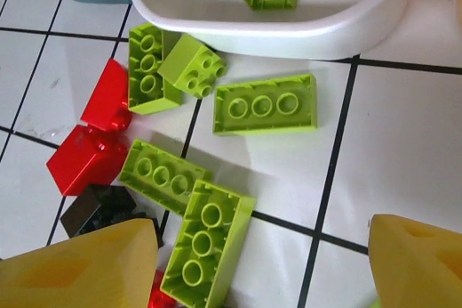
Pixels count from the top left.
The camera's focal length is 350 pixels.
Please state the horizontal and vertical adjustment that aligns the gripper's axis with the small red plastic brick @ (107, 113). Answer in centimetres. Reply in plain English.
The alignment correction needed for the small red plastic brick @ (107, 113) in the end effector's frame is 10 cm to the left and 4 cm down.
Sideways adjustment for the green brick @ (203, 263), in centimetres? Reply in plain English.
The left/right gap between the gripper fingers and the green brick @ (203, 263) measures 3 cm to the left.
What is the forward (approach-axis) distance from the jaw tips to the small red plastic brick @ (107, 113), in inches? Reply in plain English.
The axial distance from the jaws to the small red plastic brick @ (107, 113) is 6 in.
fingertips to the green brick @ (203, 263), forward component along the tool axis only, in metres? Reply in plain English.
Depth-wise, along the approach, the green brick @ (203, 263) lies in front of the fingers by 0.06 m.
